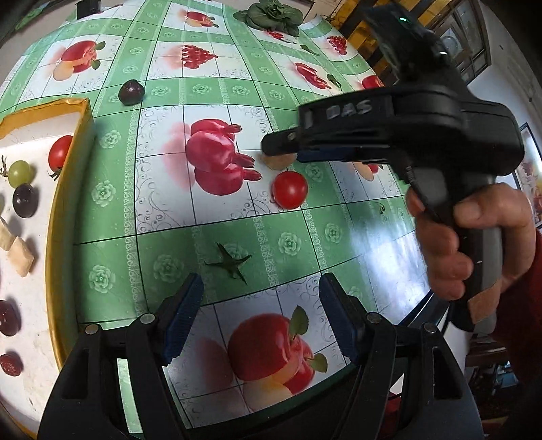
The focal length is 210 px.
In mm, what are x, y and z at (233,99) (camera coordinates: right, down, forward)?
(-32, -143, 213)

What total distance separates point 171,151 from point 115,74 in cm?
17.2

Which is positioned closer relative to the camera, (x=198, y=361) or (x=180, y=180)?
(x=198, y=361)

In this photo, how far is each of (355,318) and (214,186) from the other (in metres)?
0.140

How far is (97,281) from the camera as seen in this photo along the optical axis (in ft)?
0.360

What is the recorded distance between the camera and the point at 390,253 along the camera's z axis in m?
0.221

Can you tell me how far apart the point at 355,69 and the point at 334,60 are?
0.202ft

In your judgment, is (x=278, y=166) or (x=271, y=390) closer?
(x=271, y=390)

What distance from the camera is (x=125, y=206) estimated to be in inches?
5.34

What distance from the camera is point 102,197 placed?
0.426 ft

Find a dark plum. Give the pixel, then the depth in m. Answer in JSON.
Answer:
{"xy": [131, 92], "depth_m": 0.151}

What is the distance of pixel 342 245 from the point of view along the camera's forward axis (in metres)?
0.195

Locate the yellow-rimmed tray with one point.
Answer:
(85, 112)

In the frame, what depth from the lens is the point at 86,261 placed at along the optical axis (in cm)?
11.1

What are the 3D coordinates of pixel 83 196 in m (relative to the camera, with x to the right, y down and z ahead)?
(-0.143, -0.020, 0.122)

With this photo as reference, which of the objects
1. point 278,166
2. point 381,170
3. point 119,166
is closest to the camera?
point 119,166

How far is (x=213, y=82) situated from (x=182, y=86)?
0.041 metres

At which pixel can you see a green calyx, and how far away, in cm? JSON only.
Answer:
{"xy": [230, 263], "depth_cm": 15.1}

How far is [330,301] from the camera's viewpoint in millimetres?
95

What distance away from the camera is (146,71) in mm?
187
